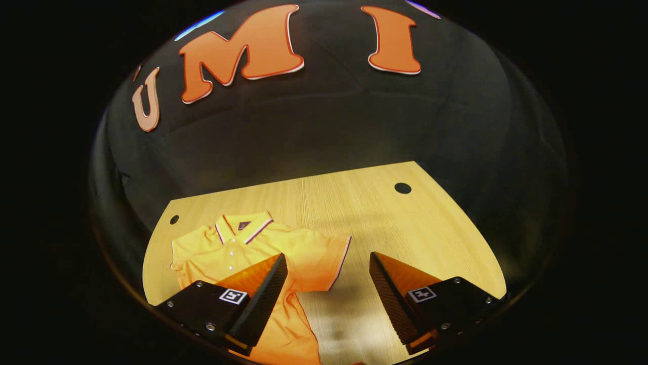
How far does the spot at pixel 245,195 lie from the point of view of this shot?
About 508 millimeters from the camera.

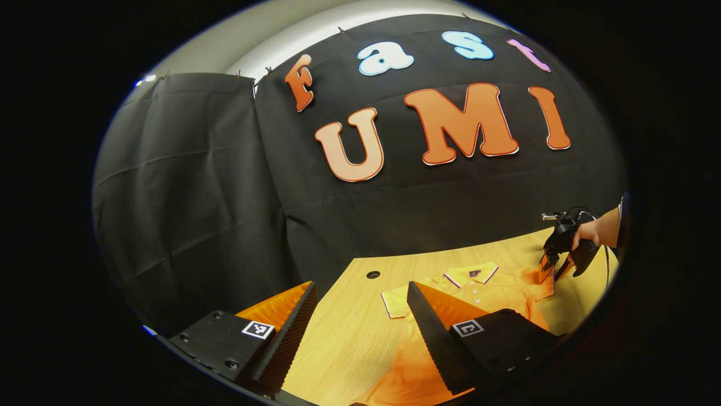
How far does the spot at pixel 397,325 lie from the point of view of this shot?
About 371 millimeters from the camera.

